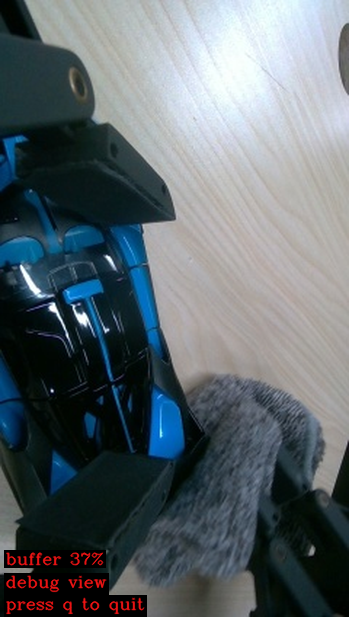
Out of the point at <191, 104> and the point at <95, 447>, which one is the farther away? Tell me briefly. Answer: Probably the point at <191, 104>.
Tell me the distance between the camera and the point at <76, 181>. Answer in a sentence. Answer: That's 0.067 m.
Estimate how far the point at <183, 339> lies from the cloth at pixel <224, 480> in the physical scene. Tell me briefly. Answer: Just about 0.067 m.
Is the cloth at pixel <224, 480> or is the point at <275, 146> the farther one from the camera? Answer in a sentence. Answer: That would be the point at <275, 146>.
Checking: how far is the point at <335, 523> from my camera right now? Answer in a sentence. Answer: I'd estimate 0.142 m.
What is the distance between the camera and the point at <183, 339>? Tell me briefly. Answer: Roughly 0.163 m from the viewpoint.
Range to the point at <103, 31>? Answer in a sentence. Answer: The depth is 0.119 m.
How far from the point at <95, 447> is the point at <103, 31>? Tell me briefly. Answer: Close to 0.149 m.
